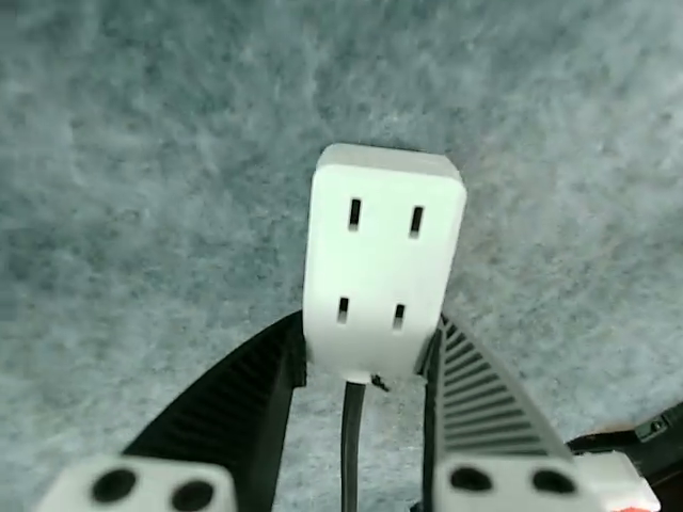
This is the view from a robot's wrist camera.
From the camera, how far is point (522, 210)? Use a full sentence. The camera sees point (522, 210) at a depth of 116 millimetres.
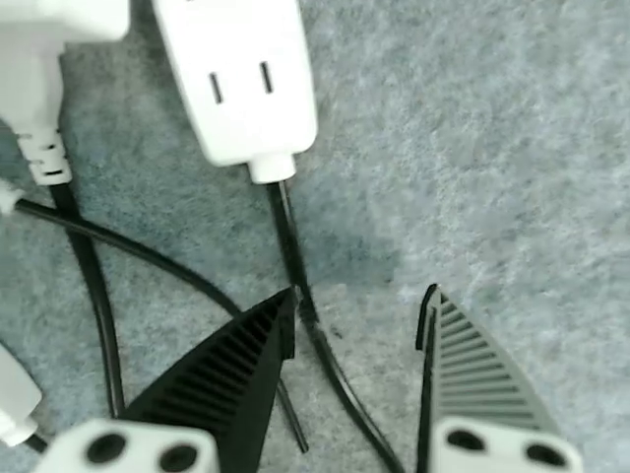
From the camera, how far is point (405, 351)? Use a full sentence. The camera sees point (405, 351) at a depth of 143 millimetres.
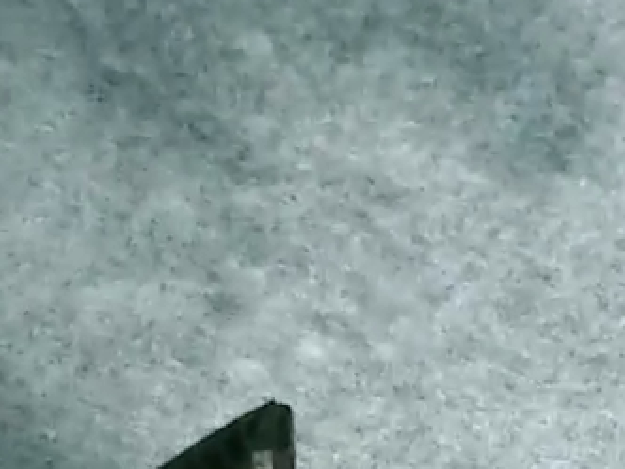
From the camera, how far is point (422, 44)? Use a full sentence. The camera sees point (422, 44) at a depth of 144 millimetres.
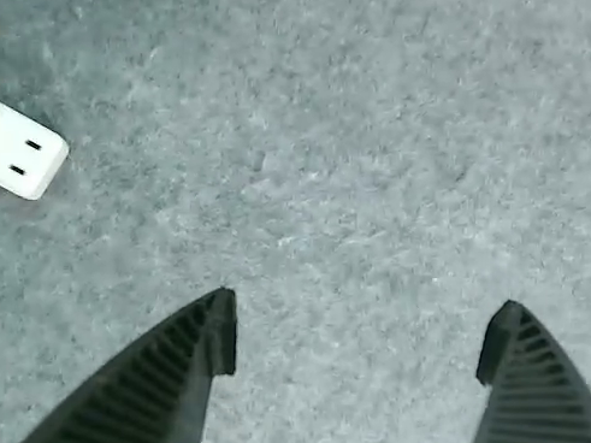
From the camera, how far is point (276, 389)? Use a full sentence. The camera sees point (276, 389) at a depth of 256 millimetres.
